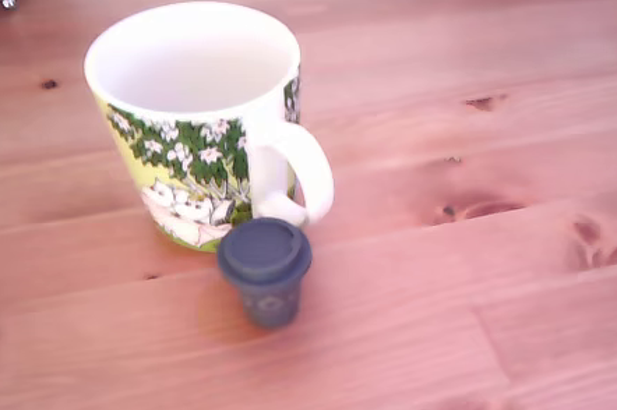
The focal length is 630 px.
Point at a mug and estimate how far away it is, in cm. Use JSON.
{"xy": [191, 80], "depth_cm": 29.2}
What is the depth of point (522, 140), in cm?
35.6
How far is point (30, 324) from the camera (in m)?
0.264
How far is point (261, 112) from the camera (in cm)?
23.9
